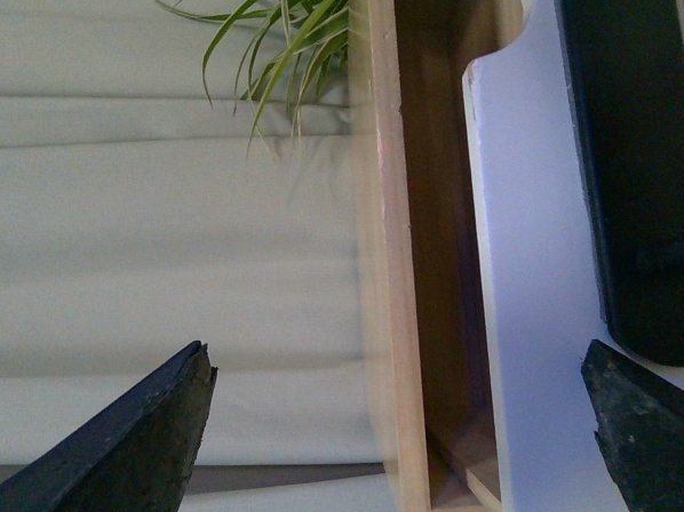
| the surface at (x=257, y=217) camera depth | 46.4 cm |
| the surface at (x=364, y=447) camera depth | 41.9 cm |
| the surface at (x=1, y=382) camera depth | 41.2 cm |
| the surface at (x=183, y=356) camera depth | 8.9 cm |
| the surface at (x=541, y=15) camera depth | 11.7 cm |
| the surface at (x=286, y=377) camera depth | 43.4 cm |
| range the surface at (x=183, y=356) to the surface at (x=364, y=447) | 37.0 cm |
